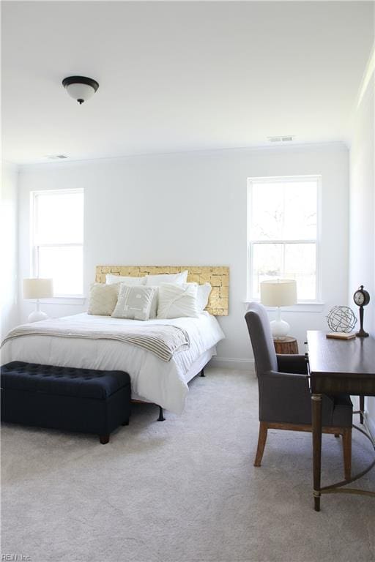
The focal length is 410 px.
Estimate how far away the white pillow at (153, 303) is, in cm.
464.5
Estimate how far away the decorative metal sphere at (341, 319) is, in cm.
388.1
